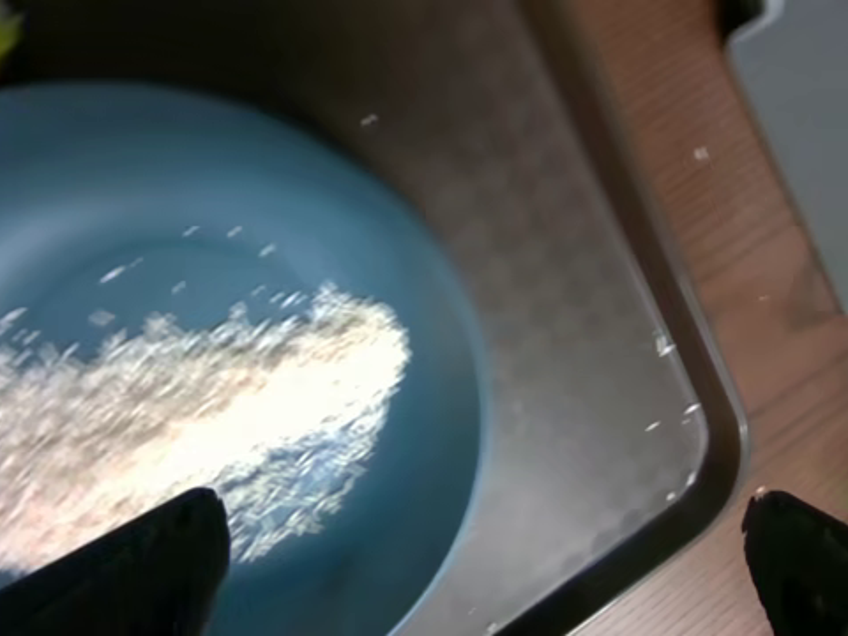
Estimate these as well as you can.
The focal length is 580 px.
**Question:** Along the hand's own axes, what displacement gets it to the dark-blue bowl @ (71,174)?
**Answer:** left 12.4 centimetres; up 3.6 centimetres; forward 10.2 centimetres

